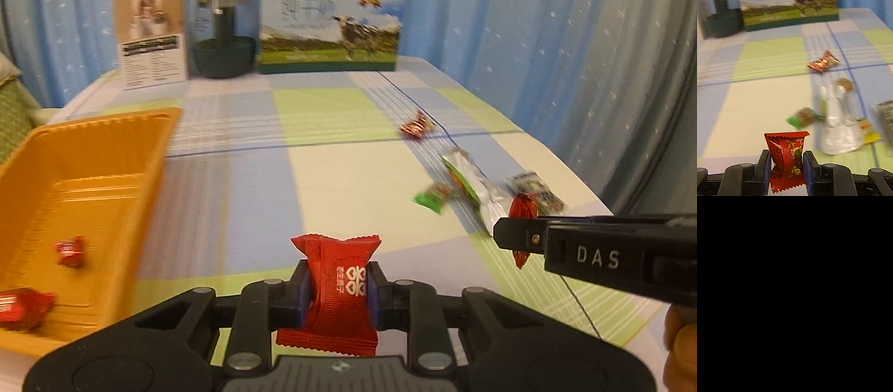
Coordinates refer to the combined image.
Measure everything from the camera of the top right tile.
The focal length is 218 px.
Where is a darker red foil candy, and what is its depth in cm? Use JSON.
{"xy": [787, 164], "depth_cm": 13.7}
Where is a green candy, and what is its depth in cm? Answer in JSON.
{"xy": [802, 118], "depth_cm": 28.6}
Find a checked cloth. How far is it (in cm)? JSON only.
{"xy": [758, 112], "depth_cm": 32.6}
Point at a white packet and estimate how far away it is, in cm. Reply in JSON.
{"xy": [838, 126], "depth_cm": 26.1}
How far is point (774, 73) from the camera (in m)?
0.404
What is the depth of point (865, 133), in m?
0.249
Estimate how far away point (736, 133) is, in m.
0.297
